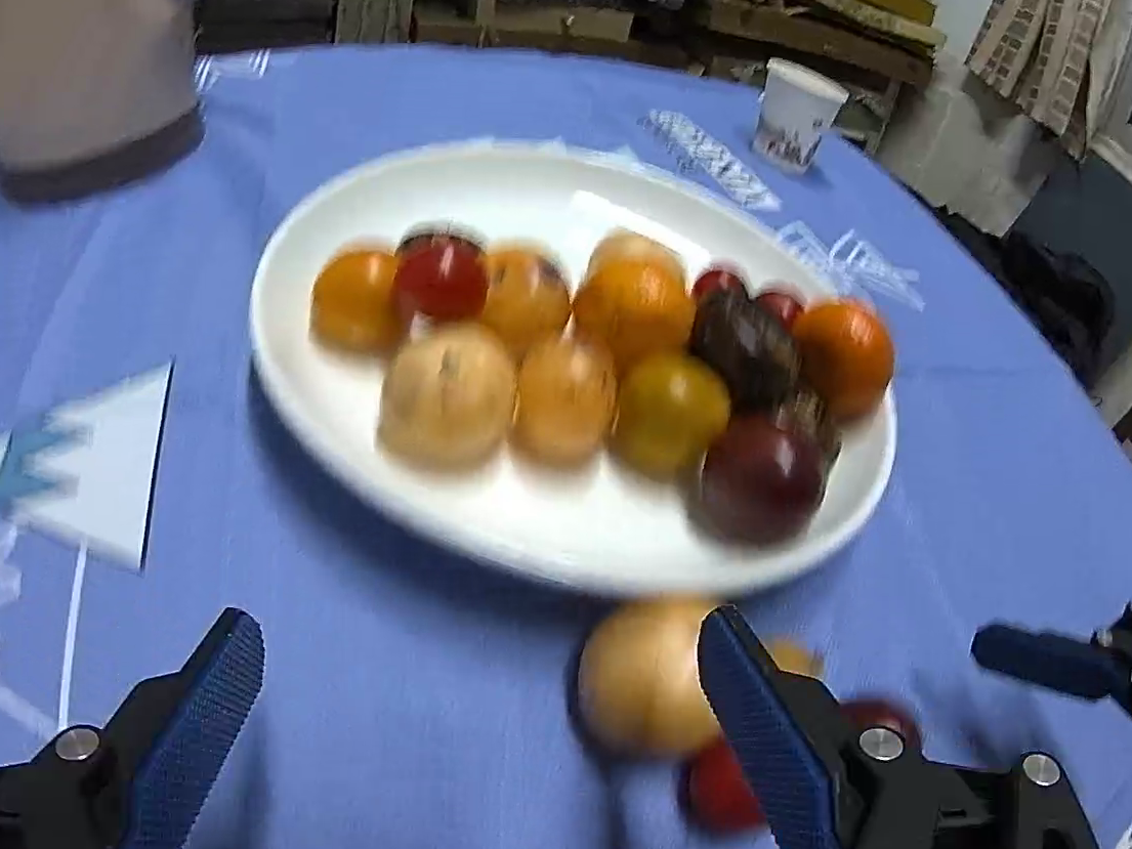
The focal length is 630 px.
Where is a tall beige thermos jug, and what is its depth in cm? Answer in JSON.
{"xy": [89, 65], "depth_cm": 26.2}
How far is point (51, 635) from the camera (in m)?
0.154
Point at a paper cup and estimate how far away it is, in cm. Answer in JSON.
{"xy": [800, 101], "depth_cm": 40.4}
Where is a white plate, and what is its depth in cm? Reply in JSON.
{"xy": [608, 532], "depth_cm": 19.6}
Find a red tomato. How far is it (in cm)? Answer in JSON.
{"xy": [442, 282], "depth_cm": 19.6}
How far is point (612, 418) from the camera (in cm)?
19.8
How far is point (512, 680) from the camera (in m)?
0.169
